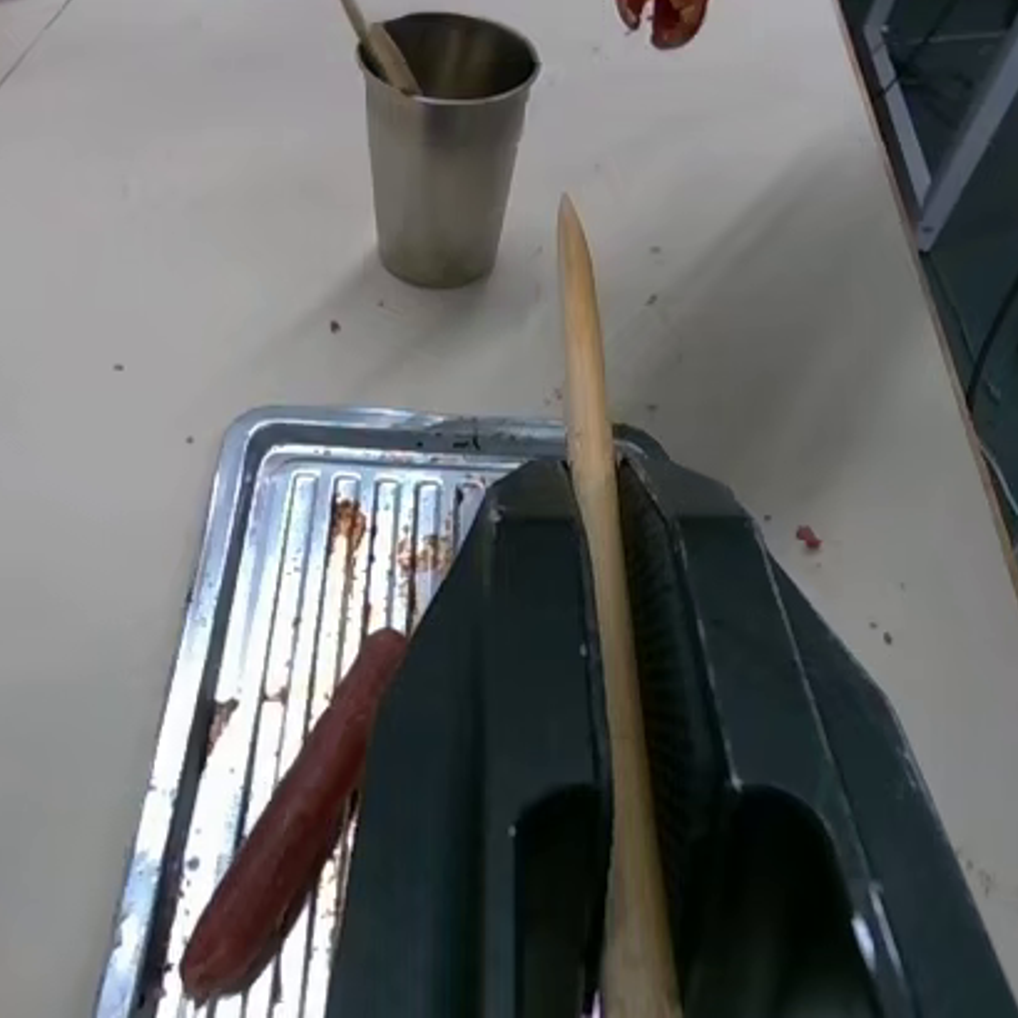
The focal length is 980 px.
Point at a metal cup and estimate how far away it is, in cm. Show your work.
Position in the image: (449, 150)
Edge pixels: (445, 14), (457, 288)
Size in pixels = sqrt((457 - 445)^2 + (288 - 14)^2) = 274 px
Actual size: about 9.7 cm
Depth = focal length * actual size / size in pixels = 980 * 9.7 / 274 = 34.7 cm
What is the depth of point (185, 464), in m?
0.299
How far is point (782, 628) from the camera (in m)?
0.068
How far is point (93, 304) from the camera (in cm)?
34.7
